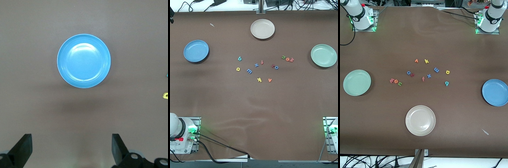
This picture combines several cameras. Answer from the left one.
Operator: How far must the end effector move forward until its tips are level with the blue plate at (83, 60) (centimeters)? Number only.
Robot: 36.4
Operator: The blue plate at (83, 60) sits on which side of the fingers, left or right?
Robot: right
